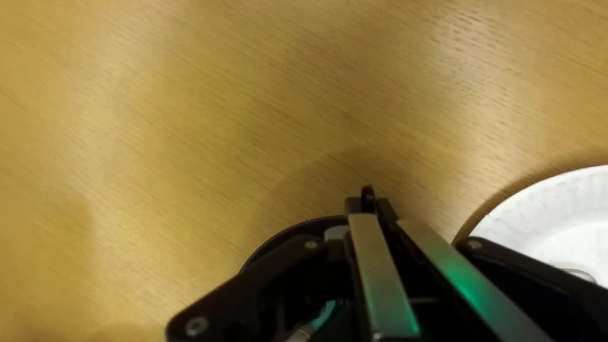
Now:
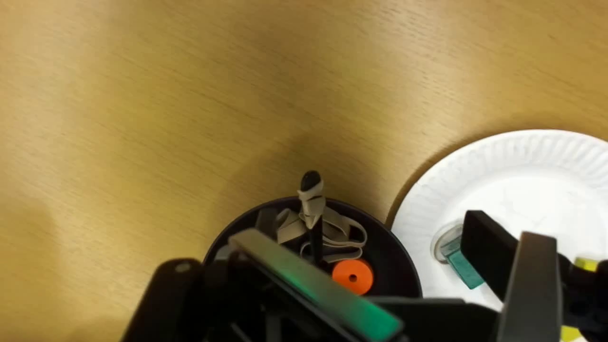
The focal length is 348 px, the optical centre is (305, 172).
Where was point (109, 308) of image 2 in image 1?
[133, 314]
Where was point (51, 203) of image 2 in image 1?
[91, 198]
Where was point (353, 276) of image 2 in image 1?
hidden
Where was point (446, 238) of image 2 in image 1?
hidden
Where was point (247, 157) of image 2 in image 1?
[293, 168]
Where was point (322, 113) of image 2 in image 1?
[380, 126]
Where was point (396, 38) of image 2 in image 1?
[473, 48]
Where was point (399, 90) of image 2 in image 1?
[472, 106]
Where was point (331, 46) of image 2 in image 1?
[397, 53]
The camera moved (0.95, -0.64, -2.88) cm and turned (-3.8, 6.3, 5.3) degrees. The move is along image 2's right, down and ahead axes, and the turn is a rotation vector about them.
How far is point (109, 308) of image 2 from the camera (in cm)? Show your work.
Match in image 1: (133, 314)
Lens distortion: small
With the camera's turn undone = (133, 314) rotated by (3.8, -6.3, -5.3) degrees = (102, 313)
Parallax in x = 102 - 109 = -7 px, too small to triangulate
Depth by eye ≈ 35.3 cm
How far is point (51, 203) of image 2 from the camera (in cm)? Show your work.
Match in image 1: (91, 198)
Lens distortion: small
With the camera's turn undone = (91, 198) rotated by (3.8, -6.3, -5.3) degrees = (38, 199)
Parallax in x = 38 - 51 = -13 px
Pixels from centre = 38 - 305 = -267 px
Depth = (focal length · move right - pixels from centre · move ahead) / parallax = (348 · 0.95 - (-267) · (-2.88)) / (-13) = (330.6 - 768.96) / (-13) = -438.36 / (-13) = 33.7 cm
